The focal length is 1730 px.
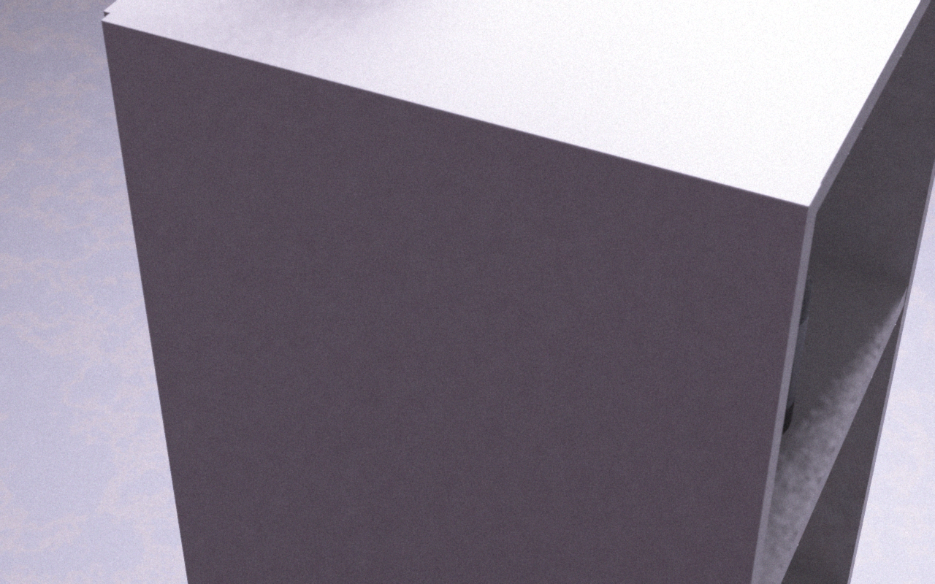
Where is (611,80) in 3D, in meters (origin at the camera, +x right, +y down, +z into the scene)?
(0.048, -0.070, 0.574)

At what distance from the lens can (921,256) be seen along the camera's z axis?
158.3 centimetres

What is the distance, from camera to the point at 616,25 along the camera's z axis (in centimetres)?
60.2

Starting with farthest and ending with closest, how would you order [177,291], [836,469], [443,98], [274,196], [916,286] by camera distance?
[916,286], [836,469], [177,291], [274,196], [443,98]

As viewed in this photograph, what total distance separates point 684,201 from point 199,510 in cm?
30.7

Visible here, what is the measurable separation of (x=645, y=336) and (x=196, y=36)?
0.185 m

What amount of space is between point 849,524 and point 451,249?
17.11 inches

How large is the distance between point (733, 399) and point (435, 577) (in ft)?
0.597

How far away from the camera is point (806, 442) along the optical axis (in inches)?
29.63

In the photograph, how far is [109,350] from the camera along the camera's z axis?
1483 millimetres

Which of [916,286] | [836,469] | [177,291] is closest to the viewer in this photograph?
[177,291]

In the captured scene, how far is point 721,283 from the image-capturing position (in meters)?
0.551

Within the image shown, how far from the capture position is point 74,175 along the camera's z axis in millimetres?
1683

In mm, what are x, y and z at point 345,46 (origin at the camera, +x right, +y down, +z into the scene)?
(-42, -84, 591)

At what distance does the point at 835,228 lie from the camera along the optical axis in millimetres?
836

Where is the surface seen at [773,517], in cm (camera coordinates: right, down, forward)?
(12.7, 9.3, 71.8)

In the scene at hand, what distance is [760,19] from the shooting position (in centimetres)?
60.5

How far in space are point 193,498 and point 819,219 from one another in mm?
326

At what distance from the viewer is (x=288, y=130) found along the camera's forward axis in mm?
595

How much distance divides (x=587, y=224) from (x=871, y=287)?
0.317 metres

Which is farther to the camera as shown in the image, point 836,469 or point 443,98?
point 836,469

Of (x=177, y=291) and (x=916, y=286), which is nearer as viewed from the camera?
(x=177, y=291)

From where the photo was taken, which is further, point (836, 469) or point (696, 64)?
point (836, 469)
